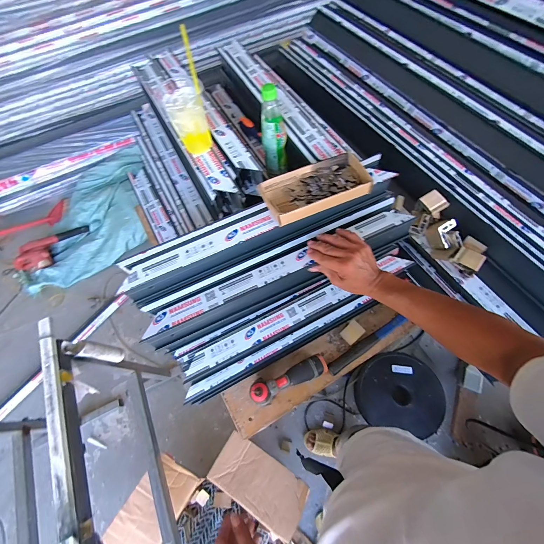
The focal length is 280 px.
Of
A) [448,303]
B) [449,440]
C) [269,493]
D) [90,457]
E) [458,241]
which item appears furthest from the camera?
[90,457]

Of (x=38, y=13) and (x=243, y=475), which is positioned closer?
(x=243, y=475)

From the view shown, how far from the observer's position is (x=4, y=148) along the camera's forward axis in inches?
66.99

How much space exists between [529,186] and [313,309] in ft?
1.784

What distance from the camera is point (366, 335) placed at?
28.84 inches

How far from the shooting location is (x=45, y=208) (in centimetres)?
180.8

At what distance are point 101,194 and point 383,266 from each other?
1.737 metres

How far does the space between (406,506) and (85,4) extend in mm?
2472

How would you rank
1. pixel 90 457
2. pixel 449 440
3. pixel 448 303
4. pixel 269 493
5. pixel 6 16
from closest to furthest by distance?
1. pixel 448 303
2. pixel 269 493
3. pixel 449 440
4. pixel 90 457
5. pixel 6 16

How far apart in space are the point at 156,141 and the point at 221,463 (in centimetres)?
108.9

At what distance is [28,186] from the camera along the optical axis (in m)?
1.723

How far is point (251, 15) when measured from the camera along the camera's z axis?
5.597 feet

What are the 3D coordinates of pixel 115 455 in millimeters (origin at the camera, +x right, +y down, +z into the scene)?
(-709, 835, 1255)

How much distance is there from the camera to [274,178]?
54.8 cm

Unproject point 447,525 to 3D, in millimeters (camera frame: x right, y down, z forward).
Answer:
(143, 207, 226)

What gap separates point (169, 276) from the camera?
0.539m

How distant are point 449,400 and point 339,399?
0.460 meters

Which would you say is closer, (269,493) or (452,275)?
(452,275)

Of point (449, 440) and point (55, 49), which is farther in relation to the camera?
point (55, 49)

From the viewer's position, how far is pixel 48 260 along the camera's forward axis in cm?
159.9

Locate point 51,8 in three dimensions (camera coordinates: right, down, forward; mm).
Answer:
(-1229, -1469, 1538)

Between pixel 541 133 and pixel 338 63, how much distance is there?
1.866 ft

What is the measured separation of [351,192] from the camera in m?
0.522
